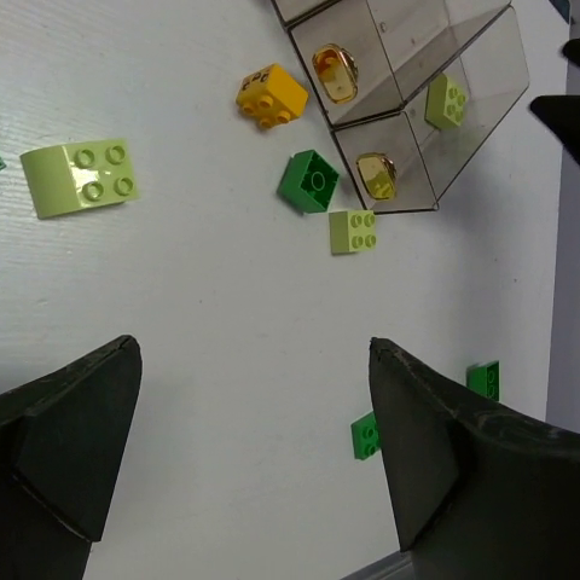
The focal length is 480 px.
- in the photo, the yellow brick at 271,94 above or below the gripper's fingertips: Above.
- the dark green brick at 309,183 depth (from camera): 33.0 cm.
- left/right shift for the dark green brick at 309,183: 3.2 cm to the right.
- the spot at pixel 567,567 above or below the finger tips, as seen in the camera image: Below.
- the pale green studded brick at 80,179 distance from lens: 23.1 cm.
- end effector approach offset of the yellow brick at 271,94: 19.9 cm.
